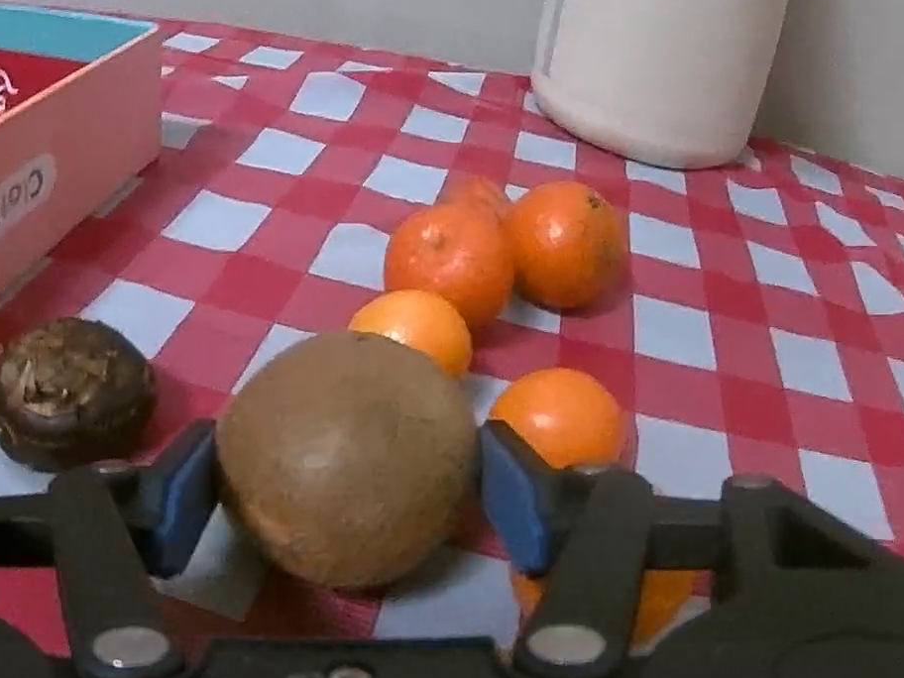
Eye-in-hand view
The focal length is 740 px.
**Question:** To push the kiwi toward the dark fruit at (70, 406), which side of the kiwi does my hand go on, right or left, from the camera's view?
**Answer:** Right.

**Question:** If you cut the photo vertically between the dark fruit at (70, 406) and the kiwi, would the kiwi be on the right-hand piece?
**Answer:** Yes.

